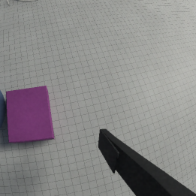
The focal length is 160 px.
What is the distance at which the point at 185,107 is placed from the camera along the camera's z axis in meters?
0.250

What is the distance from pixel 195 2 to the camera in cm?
37.4

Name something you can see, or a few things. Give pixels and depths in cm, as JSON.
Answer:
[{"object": "box", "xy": [28, 115], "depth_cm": 17.8}]

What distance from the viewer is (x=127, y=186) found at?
0.197 m

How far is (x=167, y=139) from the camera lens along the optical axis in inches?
8.95

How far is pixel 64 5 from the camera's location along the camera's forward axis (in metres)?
0.275

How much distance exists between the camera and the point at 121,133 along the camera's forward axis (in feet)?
0.715

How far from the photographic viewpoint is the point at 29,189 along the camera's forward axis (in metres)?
0.172

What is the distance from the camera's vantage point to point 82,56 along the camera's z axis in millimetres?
244
